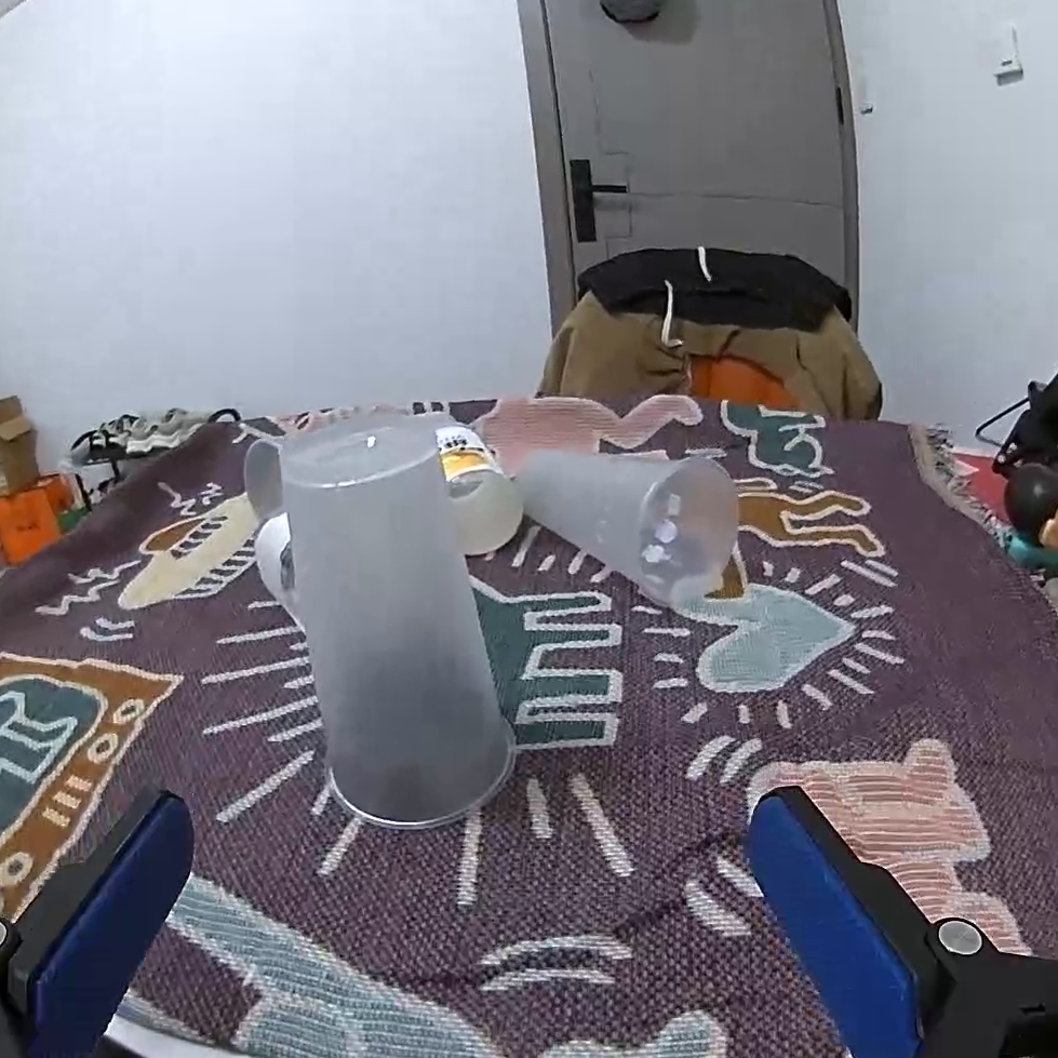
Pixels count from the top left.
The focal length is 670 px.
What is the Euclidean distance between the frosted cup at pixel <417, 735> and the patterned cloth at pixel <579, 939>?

~9.7 centimetres

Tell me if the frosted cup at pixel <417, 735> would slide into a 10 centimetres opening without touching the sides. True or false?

True

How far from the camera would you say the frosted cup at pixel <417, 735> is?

~25.0 centimetres

